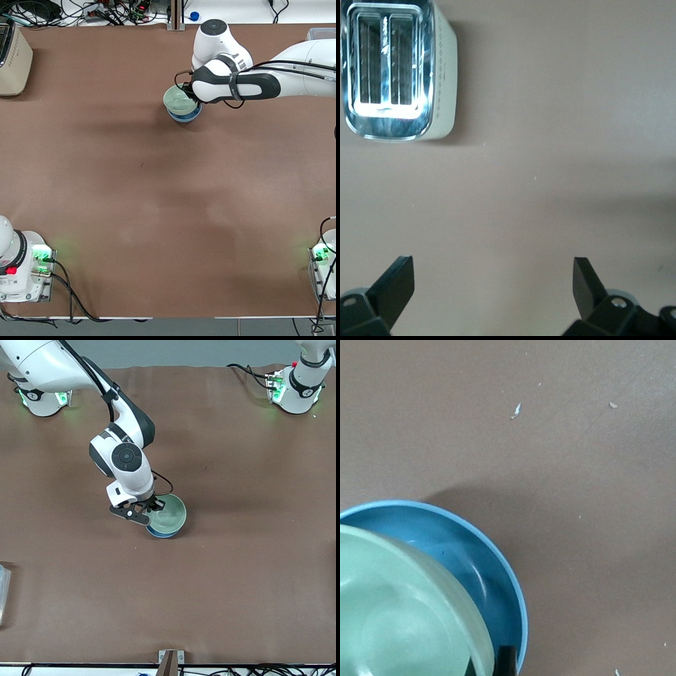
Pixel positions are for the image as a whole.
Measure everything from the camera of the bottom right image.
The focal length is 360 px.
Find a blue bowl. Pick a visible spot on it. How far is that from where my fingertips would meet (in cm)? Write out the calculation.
Where the fingertips would meet: pixel (493, 665), depth ≈ 16.4 cm
Blue bowl: pixel (469, 569), depth ≈ 22.4 cm
Ahead = object depth - fingertip depth = 22.4 - 16.4 = 6.0 cm
Right of the fingertips ≈ -1.9 cm
Down from the fingertips ≈ -3.8 cm
Straight-line distance = √(ahead² + right² + down²) = √(6.0² + (-1.9)² + (-3.8)²) = 7.4 cm
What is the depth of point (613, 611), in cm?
23.2
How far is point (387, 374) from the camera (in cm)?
21.9
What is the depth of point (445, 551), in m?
0.223
